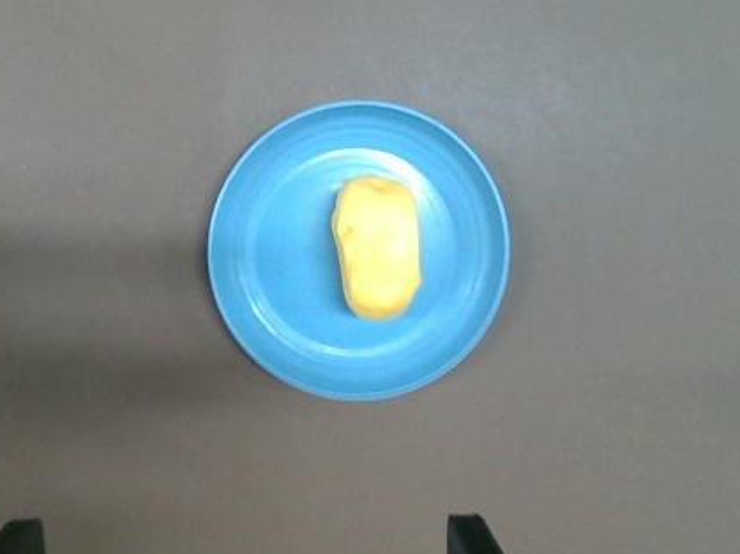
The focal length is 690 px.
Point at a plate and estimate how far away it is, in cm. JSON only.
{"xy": [271, 253], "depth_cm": 46.4}
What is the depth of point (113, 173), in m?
0.467
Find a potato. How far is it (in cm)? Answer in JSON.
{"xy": [375, 249], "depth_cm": 41.9}
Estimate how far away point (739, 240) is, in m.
0.457
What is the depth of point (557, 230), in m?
0.461
